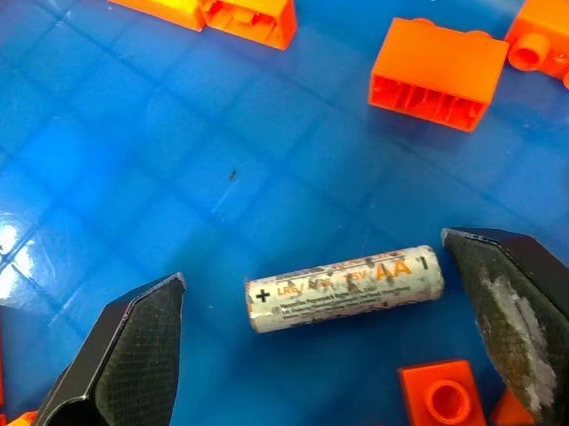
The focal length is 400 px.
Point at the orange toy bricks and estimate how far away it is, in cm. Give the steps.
Location: (431, 73)
Edge pixels: (379, 54), (495, 88)
Size in the image = √((495 − 379)² + (88 − 54)²) = 121 px
Physical size ≈ 3.1 cm
Depth = focal length × physical size / size in the image = 400 × 3.1 / 121 = 10.2 cm
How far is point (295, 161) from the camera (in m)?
0.124
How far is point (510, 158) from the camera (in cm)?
11.5
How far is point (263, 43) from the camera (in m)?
0.135
